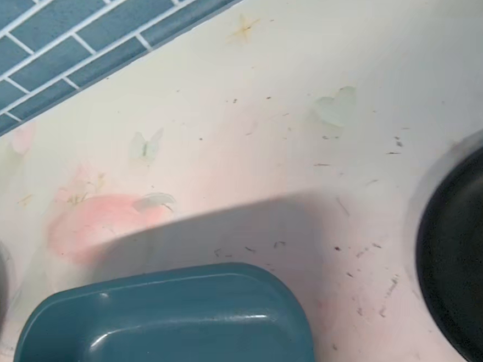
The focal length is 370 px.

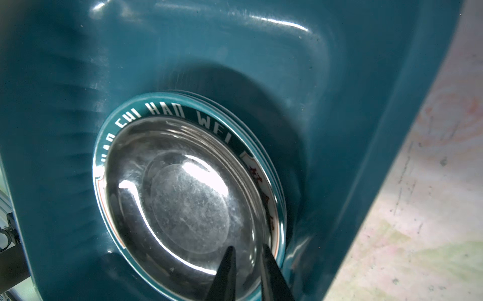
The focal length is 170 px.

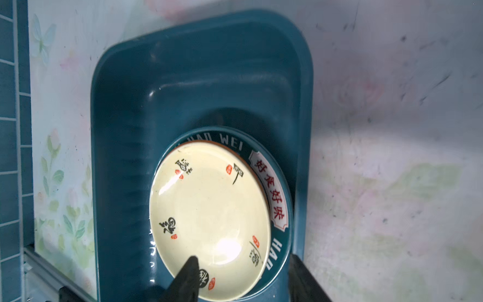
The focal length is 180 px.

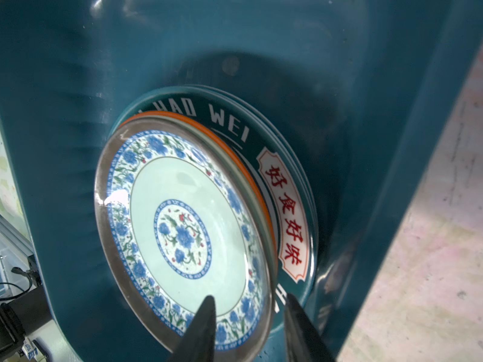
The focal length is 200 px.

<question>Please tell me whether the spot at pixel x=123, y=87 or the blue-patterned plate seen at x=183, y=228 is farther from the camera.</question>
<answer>The spot at pixel x=123, y=87.</answer>
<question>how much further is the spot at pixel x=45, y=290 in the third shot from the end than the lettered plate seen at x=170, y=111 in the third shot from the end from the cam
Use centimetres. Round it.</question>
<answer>~8 cm.</answer>
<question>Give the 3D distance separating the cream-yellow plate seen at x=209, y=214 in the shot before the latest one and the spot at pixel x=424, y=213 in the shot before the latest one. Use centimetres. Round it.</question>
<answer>~20 cm.</answer>
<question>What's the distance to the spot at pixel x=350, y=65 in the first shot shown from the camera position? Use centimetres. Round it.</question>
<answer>~33 cm.</answer>
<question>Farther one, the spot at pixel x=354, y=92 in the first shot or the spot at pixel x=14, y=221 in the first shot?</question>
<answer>The spot at pixel x=14, y=221 in the first shot.</answer>
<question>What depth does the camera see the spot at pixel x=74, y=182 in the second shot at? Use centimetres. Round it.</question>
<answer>~18 cm.</answer>
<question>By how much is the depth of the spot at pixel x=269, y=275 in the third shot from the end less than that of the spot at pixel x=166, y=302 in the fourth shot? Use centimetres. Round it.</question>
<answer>9 cm.</answer>
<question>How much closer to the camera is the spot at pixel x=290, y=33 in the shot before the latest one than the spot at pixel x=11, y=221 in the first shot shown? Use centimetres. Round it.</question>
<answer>33 cm.</answer>
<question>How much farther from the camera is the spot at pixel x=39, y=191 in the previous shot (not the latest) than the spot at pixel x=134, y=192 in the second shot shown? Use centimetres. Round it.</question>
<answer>30 cm.</answer>
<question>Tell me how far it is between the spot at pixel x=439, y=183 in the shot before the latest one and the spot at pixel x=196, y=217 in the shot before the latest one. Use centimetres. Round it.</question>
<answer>~23 cm.</answer>
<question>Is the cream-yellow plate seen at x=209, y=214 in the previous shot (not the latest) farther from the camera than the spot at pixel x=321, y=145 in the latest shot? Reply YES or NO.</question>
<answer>YES.</answer>
